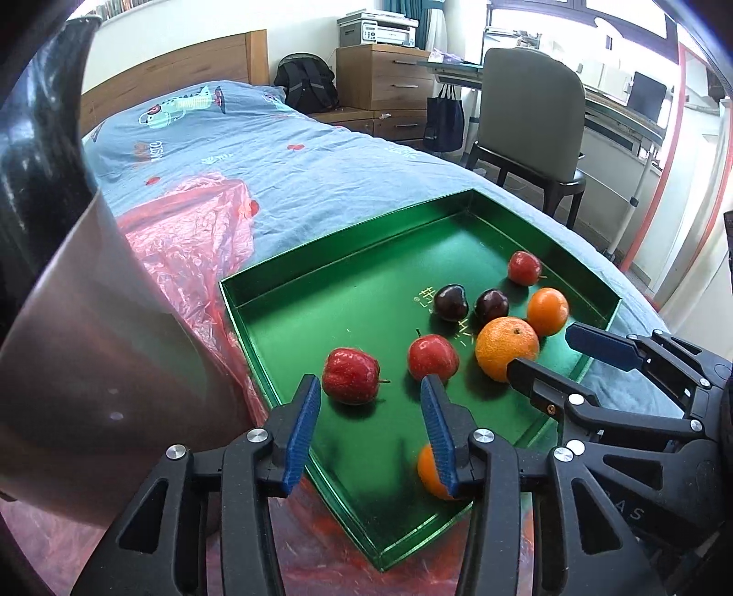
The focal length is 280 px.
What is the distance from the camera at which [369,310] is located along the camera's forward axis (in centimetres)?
22.3

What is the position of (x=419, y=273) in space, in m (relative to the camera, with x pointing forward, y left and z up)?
(0.251, -0.047, 0.033)

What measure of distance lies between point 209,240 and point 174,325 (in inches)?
7.58

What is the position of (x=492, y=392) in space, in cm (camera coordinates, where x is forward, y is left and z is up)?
(17.6, -8.7, -5.8)

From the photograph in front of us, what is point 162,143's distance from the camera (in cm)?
66.4

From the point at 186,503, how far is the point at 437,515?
0.437 feet

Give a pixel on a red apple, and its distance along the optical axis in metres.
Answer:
(351, 376), 0.157 metres

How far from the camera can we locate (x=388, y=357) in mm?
196

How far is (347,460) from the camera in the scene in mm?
150

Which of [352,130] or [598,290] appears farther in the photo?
[352,130]

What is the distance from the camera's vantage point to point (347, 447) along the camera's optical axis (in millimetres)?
156

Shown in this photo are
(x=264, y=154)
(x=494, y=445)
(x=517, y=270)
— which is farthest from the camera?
(x=264, y=154)

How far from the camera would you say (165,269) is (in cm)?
23.6

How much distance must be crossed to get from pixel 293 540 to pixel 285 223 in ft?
0.966

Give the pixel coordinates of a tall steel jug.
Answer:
[69, 321]

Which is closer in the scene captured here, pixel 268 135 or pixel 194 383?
pixel 194 383

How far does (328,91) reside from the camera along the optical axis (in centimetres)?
122.2

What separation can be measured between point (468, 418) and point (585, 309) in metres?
0.236

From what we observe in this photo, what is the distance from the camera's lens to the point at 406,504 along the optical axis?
0.131m

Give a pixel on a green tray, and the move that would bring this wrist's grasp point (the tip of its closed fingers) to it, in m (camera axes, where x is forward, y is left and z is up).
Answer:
(348, 257), offset (0.133, 0.017, 0.084)

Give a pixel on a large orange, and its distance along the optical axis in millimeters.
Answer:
(506, 349), 160 millimeters

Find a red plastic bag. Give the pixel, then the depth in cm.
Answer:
[183, 257], 24.0 cm
